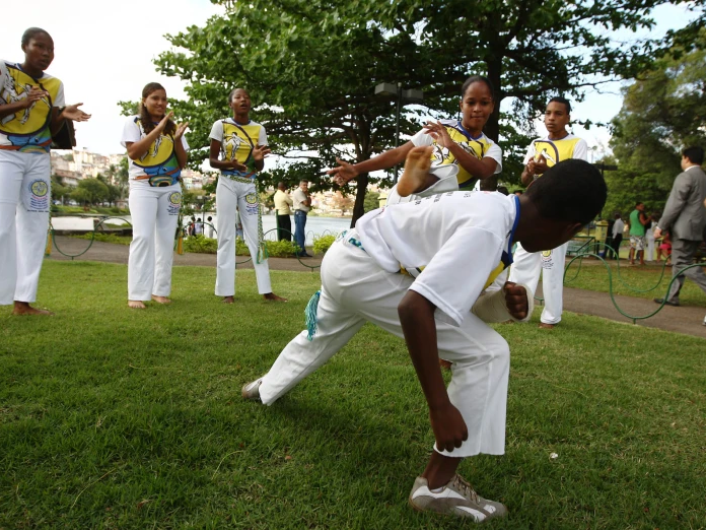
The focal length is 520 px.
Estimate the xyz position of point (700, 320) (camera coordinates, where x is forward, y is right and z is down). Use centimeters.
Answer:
(725, 475, 76)

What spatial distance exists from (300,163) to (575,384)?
1821cm

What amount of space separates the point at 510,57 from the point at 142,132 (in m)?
11.1

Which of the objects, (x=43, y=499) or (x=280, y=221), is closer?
(x=43, y=499)

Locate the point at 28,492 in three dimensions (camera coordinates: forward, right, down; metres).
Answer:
(1.98, -1.26, 0.88)

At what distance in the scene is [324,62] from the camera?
1230cm

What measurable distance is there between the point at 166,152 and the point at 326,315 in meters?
4.02

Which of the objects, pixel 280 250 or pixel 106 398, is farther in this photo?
pixel 280 250

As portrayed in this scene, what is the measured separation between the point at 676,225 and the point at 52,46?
27.2 ft

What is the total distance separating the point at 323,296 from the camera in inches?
102

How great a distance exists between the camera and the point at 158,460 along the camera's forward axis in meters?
2.27

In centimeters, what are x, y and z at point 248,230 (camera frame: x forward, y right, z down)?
(627, -127, -41)

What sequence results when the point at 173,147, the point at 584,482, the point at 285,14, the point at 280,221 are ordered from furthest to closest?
the point at 280,221
the point at 285,14
the point at 173,147
the point at 584,482

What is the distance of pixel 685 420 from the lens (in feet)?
10.6

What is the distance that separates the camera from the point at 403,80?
15.0m

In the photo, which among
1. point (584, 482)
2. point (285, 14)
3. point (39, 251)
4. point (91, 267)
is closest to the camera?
point (584, 482)

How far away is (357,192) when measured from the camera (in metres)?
20.3

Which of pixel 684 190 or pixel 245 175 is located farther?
pixel 684 190

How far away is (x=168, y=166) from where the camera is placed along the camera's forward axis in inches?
228

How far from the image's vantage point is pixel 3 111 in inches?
167

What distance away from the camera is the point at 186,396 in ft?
9.85

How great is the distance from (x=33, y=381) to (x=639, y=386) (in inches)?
160

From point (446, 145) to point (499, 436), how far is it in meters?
2.40
